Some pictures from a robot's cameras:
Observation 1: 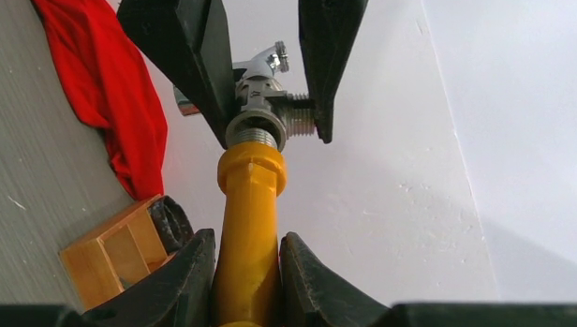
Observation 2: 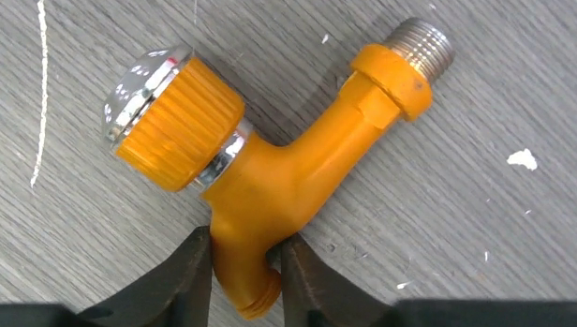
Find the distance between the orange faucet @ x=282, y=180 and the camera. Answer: Roughly 124 mm.
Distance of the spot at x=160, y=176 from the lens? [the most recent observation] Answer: It's roughly 112 mm from the lens.
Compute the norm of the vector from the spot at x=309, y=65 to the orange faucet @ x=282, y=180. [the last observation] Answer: The distance is about 44 mm.
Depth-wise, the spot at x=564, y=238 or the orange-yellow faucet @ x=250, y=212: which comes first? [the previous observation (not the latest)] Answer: That's the orange-yellow faucet @ x=250, y=212.
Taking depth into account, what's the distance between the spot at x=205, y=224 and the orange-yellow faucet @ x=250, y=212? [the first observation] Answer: The distance is about 639 mm.
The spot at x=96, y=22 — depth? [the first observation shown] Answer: It's about 602 mm away.
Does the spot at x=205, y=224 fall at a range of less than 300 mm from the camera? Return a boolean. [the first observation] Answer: False
